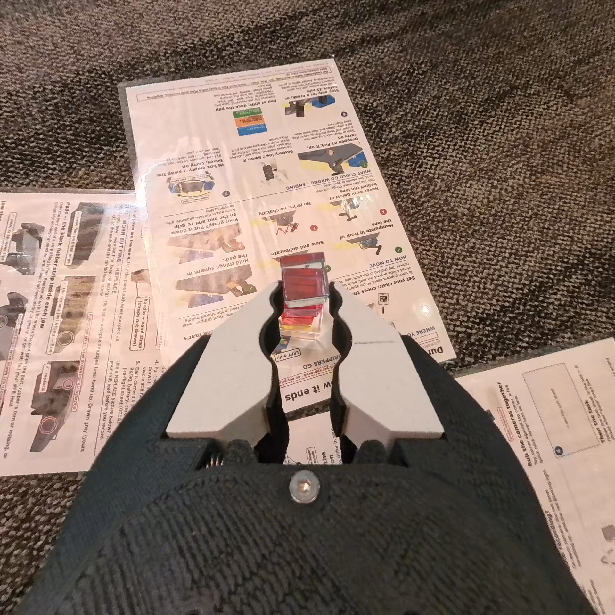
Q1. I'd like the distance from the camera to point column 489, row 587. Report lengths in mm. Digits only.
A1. 39

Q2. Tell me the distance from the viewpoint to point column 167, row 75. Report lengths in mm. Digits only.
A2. 341

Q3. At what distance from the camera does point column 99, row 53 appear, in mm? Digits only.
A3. 340

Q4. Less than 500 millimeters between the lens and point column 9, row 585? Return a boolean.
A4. true

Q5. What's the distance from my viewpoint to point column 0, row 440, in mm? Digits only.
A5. 229

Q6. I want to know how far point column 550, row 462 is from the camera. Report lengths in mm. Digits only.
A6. 255

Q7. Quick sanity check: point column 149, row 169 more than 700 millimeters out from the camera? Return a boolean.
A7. false

